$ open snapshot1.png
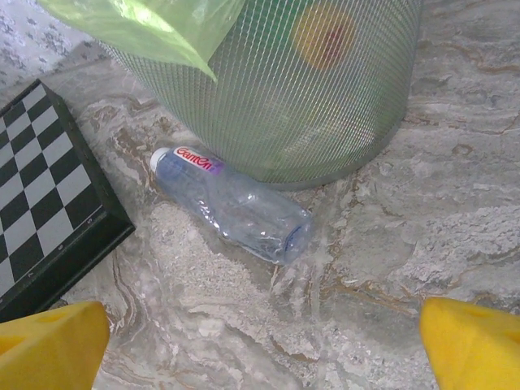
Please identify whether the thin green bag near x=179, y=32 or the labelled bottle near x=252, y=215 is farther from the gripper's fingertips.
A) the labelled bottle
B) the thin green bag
A
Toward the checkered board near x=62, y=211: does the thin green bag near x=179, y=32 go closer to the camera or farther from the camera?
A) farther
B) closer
A
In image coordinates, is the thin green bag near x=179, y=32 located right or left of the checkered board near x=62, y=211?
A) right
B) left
A
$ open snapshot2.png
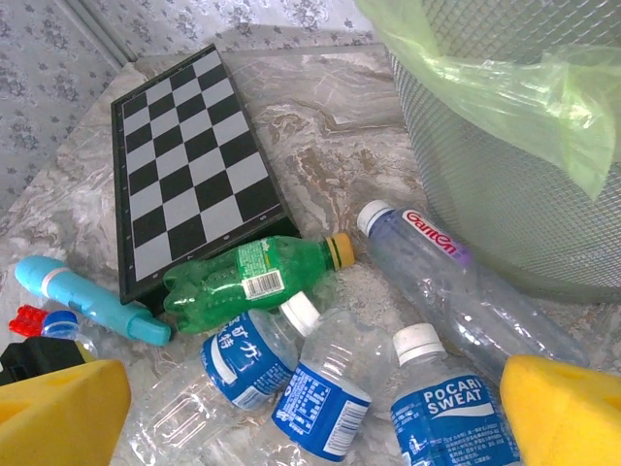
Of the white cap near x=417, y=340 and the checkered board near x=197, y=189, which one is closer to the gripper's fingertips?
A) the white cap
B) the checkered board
A
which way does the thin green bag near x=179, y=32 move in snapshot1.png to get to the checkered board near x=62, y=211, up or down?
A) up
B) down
B
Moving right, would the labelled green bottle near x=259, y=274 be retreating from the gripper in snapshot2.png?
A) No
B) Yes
A
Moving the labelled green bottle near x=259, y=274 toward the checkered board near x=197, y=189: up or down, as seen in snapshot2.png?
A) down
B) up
B
